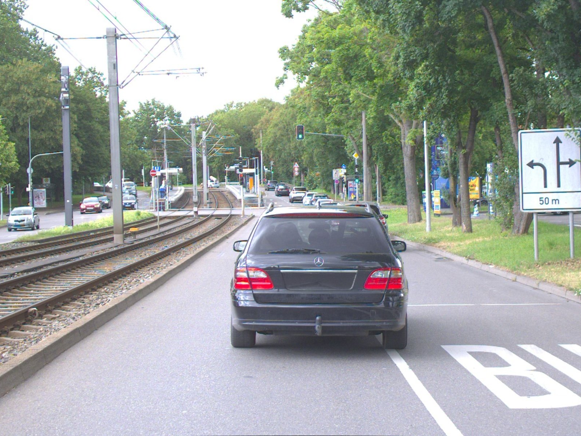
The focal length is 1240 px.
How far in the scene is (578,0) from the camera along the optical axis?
75.9ft

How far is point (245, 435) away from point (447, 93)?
28.4m

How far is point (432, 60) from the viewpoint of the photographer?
3287 cm

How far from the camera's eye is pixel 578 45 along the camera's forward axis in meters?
23.0

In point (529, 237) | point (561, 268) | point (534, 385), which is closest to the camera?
point (534, 385)

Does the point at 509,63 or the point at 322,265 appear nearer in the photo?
the point at 322,265

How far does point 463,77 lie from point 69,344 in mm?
23719

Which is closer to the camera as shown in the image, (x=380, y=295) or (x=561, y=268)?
(x=380, y=295)

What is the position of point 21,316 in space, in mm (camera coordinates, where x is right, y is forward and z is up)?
(-3571, 16512, -1295)

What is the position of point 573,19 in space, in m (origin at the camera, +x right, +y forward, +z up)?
(4.80, 21.10, 3.34)

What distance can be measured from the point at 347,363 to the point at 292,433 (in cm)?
354

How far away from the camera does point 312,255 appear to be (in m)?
11.5

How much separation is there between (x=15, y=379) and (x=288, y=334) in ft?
8.92

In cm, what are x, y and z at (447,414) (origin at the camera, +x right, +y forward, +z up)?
(115, 911, -143)

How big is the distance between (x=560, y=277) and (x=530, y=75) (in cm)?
1041

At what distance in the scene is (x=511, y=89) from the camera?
37.0m

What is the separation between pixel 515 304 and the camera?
1859 cm

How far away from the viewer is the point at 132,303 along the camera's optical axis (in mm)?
17080

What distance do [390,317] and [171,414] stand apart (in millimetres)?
3111

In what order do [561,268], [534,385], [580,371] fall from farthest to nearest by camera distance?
[561,268]
[580,371]
[534,385]

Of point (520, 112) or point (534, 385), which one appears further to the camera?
point (520, 112)

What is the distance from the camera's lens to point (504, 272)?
25602 mm

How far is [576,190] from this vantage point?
24365mm
